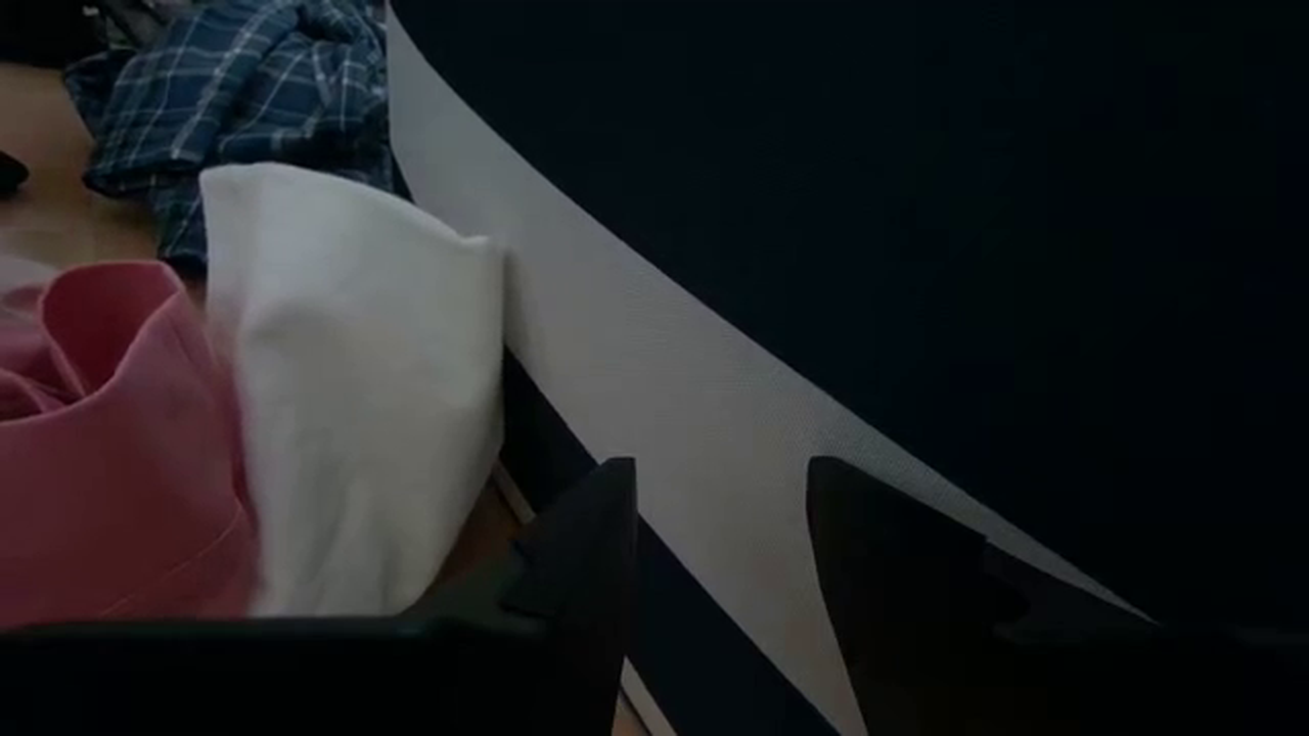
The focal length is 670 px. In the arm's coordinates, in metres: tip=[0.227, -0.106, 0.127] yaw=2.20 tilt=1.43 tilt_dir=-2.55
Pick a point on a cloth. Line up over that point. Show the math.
Cloth: at (352, 307)
Spot straight below the gripper: (720, 483)
Error right in the picture ≈ -0.084 m
Error up in the picture ≈ 0.066 m
Picture right, in the arm's axes = (cos(yaw), sin(yaw)) = (cos(2.20), sin(2.20)) = (-0.589, 0.808)
Picture up, in the arm's axes = (-sin(yaw), cos(yaw)) = (-0.808, -0.589)
Move = error right × picture right + error up × picture up = -0.084 × (-0.589, 0.808) + 0.066 × (-0.808, -0.589) = (-0.004, -0.107) m
New position = tip + move = (0.227, -0.106) + (-0.004, -0.107) = (0.223, -0.213) m
Length of the move = √((-0.004)² + (-0.107)²) = 0.107 m
Lined up already (within 0.02 m)? 0.107 ≥ 0.02, so no
